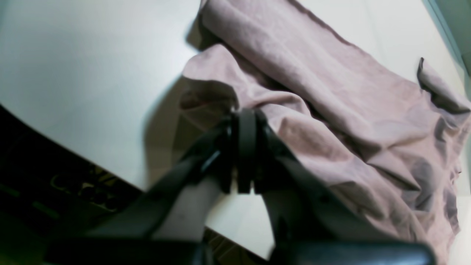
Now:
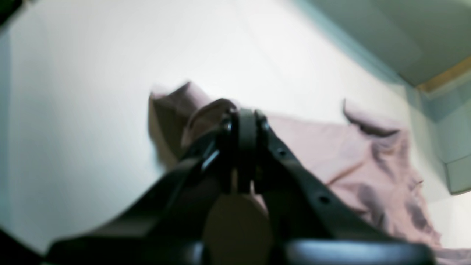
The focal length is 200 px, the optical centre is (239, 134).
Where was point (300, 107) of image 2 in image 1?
[379, 48]
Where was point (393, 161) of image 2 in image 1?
[451, 144]
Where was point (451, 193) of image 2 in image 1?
out of view
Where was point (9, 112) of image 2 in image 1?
out of view
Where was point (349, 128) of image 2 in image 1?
[421, 93]
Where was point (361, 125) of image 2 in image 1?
[433, 94]
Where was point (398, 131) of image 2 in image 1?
[467, 112]
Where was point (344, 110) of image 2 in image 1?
[419, 71]
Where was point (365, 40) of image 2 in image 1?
out of view
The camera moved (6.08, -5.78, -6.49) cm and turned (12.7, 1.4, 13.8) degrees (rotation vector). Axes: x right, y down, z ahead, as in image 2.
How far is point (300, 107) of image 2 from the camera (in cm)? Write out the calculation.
Match in image 1: (379, 48)
Lens distortion: small
Without the rotation = (379, 48) rotated by (-12.7, -1.4, -13.8) degrees = (344, 70)
Disparity in x = 344 − 300 = 44 px
Pixels from centre = 344 − 239 = 105 px
Depth = (focal length × move right − pixels from centre × move ahead) / disparity = (200 × 6.08 − 105 × (-6.49)) / 44 = (1216 − (-681.45)) / 44 = 1897.45 / 44 = 43.1 cm
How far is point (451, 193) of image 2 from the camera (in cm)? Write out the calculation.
Match in image 1: out of view, so can't triangulate
Depth by eye ≈ 54.7 cm
